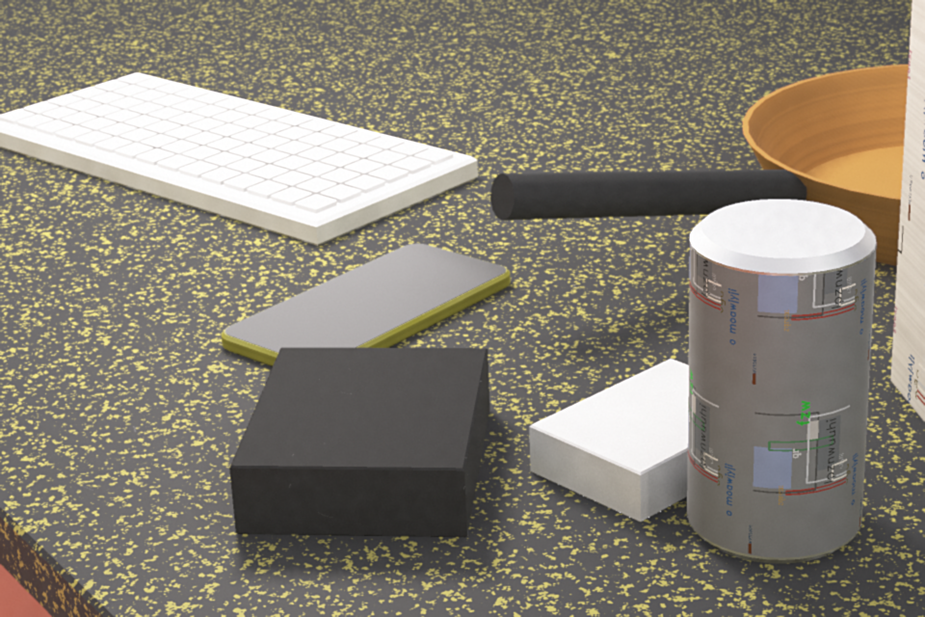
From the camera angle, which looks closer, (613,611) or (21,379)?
(613,611)

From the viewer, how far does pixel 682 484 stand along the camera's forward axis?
75.4 cm

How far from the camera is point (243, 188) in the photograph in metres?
1.06

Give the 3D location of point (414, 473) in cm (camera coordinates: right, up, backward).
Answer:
(-1.8, -6.3, -72.7)

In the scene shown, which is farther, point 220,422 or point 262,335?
point 262,335

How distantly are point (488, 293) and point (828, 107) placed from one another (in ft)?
0.92

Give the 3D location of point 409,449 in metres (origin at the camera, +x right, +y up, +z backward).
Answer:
(-0.020, -0.054, -0.740)

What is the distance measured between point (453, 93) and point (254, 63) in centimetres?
16.6

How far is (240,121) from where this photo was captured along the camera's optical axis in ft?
3.84

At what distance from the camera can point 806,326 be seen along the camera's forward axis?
66.8 centimetres

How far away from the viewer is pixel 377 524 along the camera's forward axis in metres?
0.74

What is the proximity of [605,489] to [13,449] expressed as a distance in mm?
257

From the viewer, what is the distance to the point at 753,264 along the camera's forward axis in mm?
664

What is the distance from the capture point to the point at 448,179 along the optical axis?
1088 mm

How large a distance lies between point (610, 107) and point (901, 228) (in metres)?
0.43

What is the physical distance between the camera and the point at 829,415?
685mm

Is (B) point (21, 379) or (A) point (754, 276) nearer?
(A) point (754, 276)
